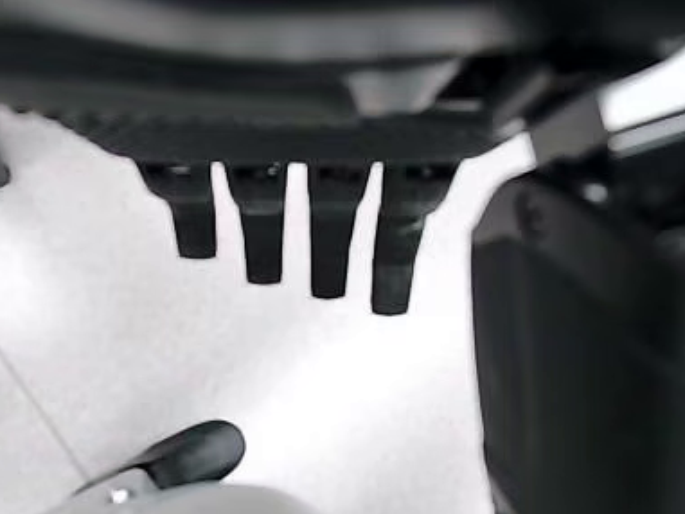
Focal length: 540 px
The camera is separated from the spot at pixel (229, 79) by 0.057 m.
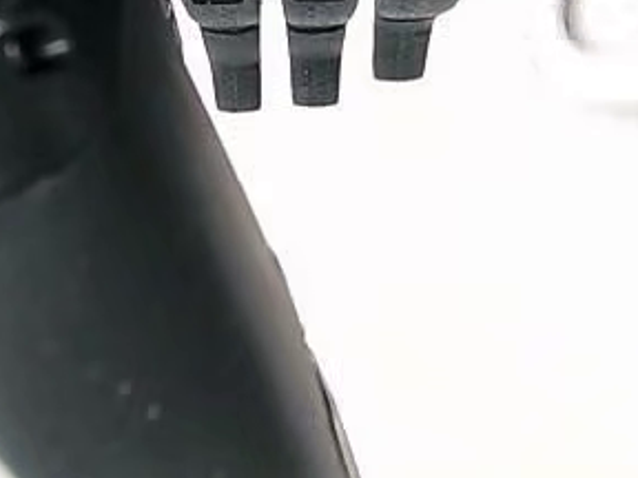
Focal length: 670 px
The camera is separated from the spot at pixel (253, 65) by 0.156 m.
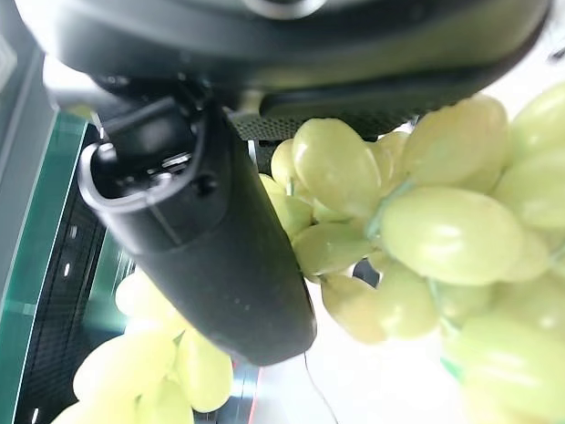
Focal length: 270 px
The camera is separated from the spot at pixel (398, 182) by 0.077 m.
